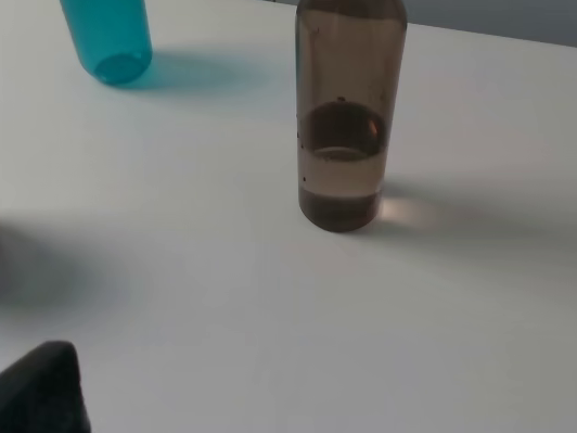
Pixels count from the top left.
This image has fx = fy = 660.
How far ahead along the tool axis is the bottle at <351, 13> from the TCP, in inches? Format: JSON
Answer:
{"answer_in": 9.9}
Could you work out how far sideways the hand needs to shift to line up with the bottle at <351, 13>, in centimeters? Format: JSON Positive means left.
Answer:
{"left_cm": -2.3}
